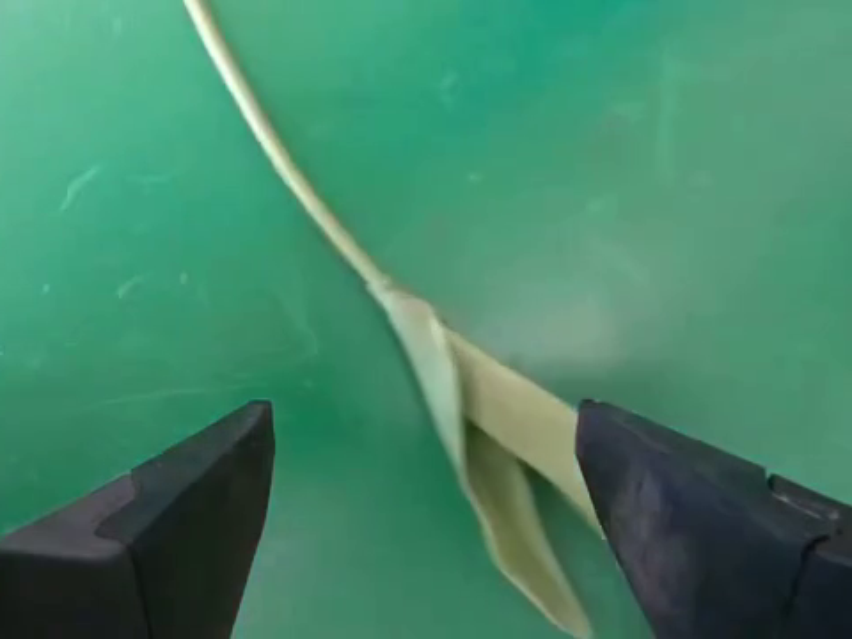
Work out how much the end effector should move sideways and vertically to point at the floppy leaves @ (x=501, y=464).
Shift 21 mm right and 29 mm down.
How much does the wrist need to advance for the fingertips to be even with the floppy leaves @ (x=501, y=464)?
30 mm from the fingertips.
